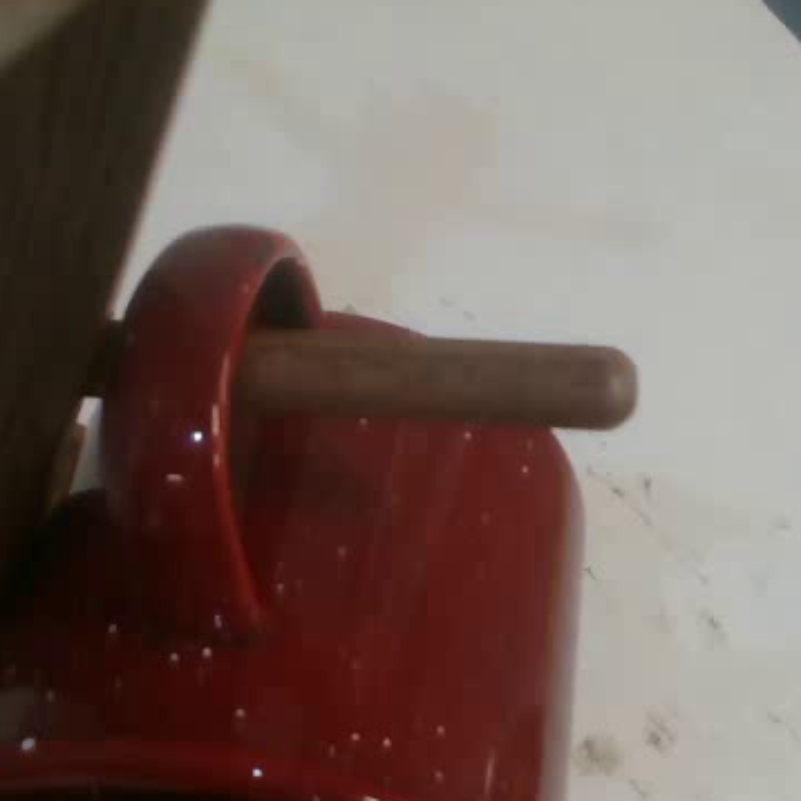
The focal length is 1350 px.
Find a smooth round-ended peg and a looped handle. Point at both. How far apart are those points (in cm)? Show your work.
Smooth round-ended peg: at (437, 388), depth ≈ 14.8 cm
Looped handle: at (180, 415), depth ≈ 14.7 cm
Difference in the image plane ≈ 2.8 cm
Depth difference = 14.8 − 14.7 = 0.1 cm
Total distance = √(difference in the image plane² + depth difference²) = √(2.8² + 0.1²) = 2.8 cm
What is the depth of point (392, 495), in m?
0.182
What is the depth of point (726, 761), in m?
0.339
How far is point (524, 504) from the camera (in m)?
0.197
